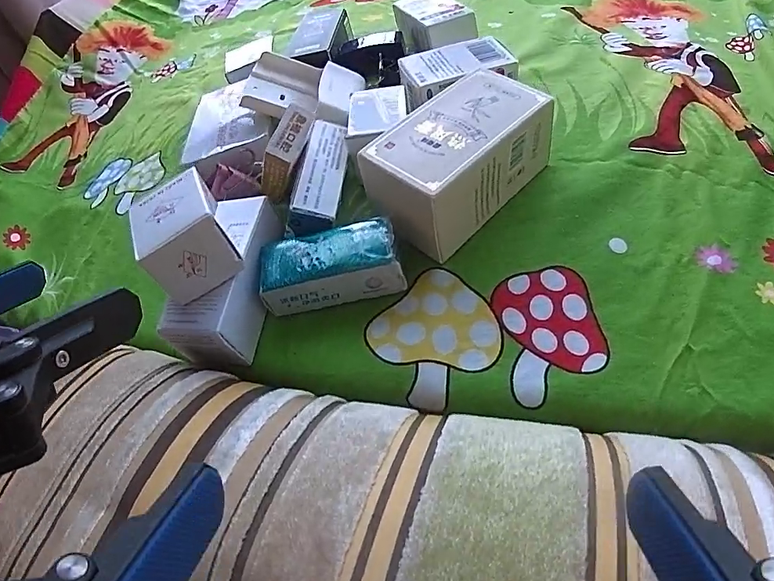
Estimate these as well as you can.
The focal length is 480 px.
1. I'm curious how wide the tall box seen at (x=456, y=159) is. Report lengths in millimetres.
68mm
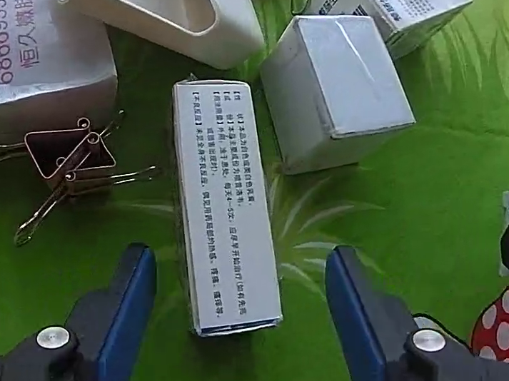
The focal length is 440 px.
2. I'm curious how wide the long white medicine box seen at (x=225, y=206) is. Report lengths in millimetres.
24mm
